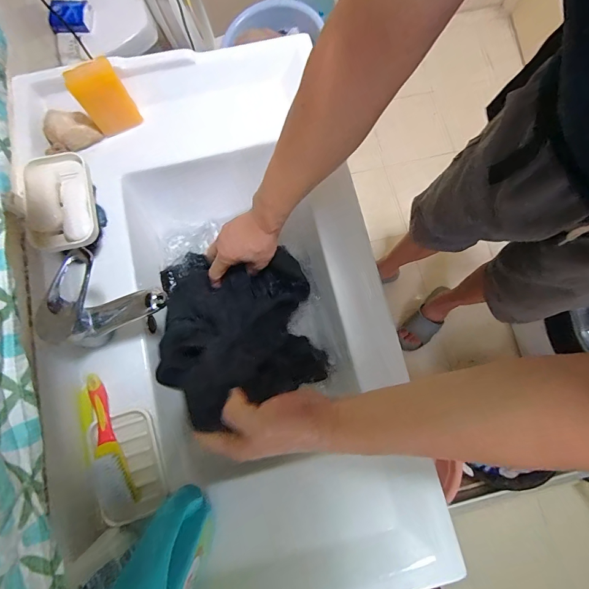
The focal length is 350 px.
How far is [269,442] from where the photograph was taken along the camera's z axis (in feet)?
0.975

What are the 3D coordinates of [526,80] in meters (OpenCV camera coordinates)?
(0.353, -0.327, 0.533)

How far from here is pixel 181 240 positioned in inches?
25.14

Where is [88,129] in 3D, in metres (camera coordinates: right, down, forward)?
(-0.316, -0.254, 0.537)

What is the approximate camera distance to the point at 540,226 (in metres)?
0.557

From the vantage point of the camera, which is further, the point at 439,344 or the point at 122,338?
the point at 439,344

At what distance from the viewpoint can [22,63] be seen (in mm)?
685

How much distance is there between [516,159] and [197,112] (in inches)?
20.20

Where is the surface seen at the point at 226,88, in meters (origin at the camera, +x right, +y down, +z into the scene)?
(-0.114, -0.343, 0.582)

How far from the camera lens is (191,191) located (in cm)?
59.3

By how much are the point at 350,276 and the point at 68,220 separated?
0.432 m

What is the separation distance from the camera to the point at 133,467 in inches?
18.02

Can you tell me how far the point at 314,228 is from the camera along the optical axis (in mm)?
617

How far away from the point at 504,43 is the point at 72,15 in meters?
1.401

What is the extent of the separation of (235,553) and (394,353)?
13.86 inches

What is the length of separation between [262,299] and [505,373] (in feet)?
1.216

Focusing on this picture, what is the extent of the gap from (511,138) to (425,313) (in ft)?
2.579

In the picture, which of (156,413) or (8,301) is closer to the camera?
(8,301)

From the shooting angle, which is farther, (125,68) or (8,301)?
(125,68)

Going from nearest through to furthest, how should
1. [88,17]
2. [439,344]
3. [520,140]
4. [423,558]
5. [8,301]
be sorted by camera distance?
[8,301]
[423,558]
[520,140]
[88,17]
[439,344]

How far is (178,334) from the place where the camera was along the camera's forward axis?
1.704 ft

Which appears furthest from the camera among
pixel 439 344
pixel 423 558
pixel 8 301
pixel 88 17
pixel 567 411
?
pixel 439 344

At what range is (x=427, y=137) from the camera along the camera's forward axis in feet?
4.791
